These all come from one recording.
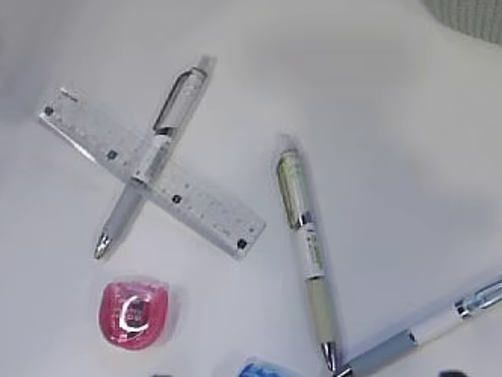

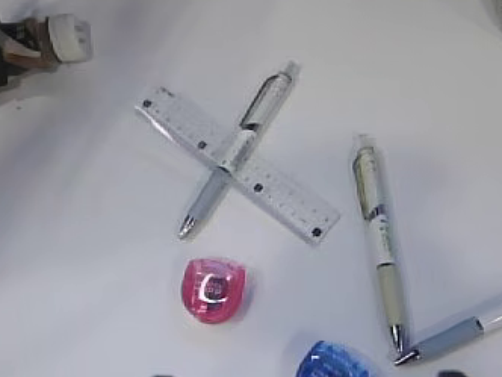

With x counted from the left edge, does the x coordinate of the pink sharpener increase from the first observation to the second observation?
Yes.
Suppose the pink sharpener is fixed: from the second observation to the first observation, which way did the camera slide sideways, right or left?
Right.
